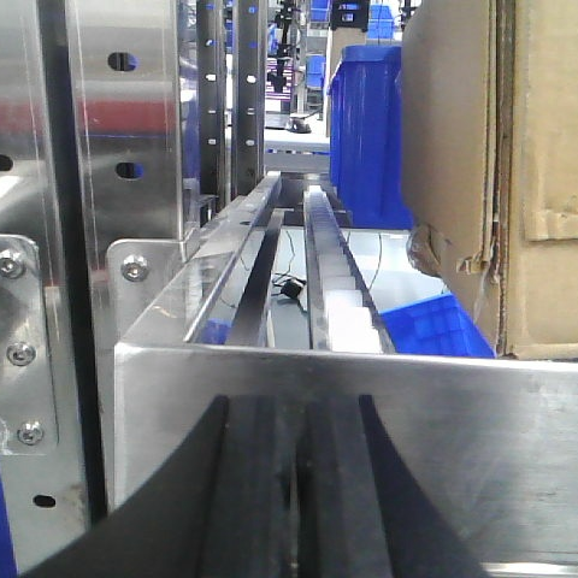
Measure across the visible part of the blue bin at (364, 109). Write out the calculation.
Physical span: about 19.0 cm
Edge pixels: (360, 46), (373, 226)
Span in pixels = sqrt((373 - 360)^2 + (226 - 46)^2) = 180 px
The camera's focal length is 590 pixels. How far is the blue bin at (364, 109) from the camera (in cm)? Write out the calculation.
Depth = focal length * physical span / span in pixels = 590 * 19.0 / 180 = 62.3 cm
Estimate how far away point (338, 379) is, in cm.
15.0
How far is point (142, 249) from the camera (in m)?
0.295
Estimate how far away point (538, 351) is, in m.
0.222
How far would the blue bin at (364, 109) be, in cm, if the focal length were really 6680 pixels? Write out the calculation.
Depth = focal length * physical span / span in pixels = 6680 * 19.0 / 180 = 705.1 cm
